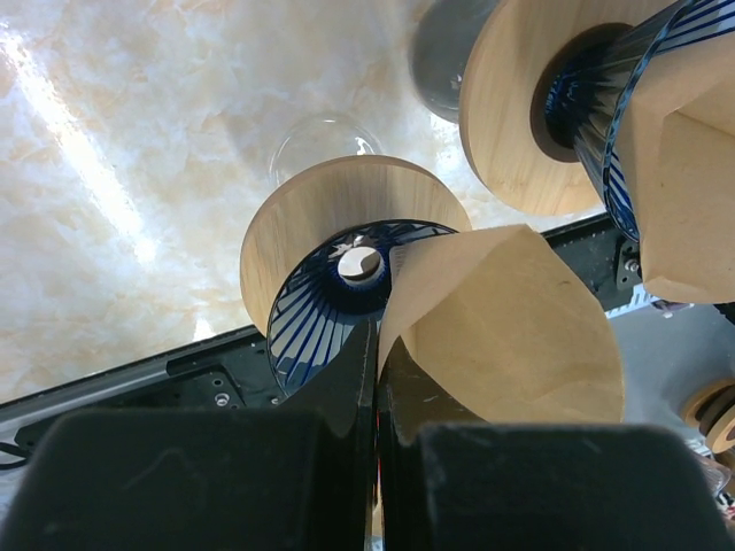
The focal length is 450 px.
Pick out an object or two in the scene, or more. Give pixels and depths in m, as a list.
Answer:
- filter (505, 333): 0.150 m

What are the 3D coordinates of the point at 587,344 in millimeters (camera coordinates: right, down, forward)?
(70, 22, 146)

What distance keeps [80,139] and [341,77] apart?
17.6 cm

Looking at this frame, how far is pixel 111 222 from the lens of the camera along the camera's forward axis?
32.6 cm

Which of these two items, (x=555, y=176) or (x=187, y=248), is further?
(x=187, y=248)

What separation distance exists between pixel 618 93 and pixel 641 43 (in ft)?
0.057

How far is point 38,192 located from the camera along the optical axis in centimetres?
30.2

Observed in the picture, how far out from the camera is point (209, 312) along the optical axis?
39.2 centimetres

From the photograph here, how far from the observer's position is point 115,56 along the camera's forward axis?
0.269 m

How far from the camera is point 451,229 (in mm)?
219

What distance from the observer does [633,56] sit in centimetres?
14.0

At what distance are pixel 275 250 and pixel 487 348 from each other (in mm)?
107

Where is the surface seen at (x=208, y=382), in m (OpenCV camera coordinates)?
(-0.158, 0.102, 0.427)

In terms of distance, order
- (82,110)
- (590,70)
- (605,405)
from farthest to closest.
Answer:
(82,110)
(590,70)
(605,405)

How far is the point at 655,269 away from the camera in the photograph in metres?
0.153

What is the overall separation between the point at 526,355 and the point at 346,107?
23.5 centimetres

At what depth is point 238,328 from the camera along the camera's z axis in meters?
0.412
